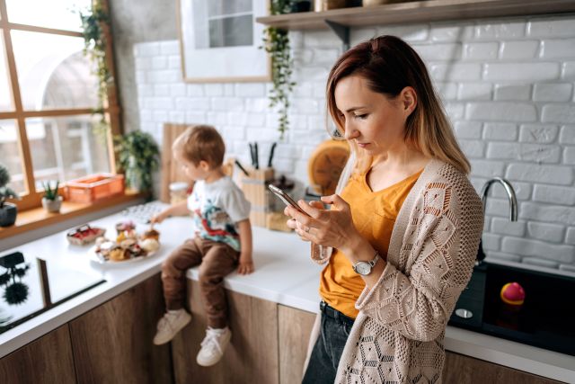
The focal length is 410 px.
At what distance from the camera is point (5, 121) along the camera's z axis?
190 centimetres

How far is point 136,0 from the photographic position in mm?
2215

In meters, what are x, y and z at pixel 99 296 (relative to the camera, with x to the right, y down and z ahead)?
(-0.63, 0.35, 1.36)

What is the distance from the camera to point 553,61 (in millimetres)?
1406

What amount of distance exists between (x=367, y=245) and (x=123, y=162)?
6.39 ft

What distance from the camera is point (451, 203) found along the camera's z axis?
0.82 meters

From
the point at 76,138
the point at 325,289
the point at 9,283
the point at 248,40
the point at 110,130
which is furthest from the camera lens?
the point at 76,138

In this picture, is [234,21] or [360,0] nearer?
[360,0]

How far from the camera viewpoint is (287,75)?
190 centimetres

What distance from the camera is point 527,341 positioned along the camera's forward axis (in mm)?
1073

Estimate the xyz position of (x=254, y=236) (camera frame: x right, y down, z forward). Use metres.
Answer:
(-0.15, 0.21, 1.91)

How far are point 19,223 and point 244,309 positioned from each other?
1.13m

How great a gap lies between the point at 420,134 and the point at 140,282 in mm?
1150

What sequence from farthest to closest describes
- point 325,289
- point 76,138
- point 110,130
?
point 76,138 → point 110,130 → point 325,289

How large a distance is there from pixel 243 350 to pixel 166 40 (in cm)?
164

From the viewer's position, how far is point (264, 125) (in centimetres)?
204

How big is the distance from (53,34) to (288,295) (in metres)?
1.80

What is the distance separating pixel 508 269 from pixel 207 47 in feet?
5.53

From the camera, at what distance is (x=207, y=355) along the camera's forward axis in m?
1.44

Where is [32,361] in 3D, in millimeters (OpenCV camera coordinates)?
(-733, 489, 1175)

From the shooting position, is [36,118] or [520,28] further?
[36,118]

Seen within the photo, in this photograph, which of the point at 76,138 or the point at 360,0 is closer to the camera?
the point at 360,0

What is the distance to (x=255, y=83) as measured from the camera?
79.0 inches
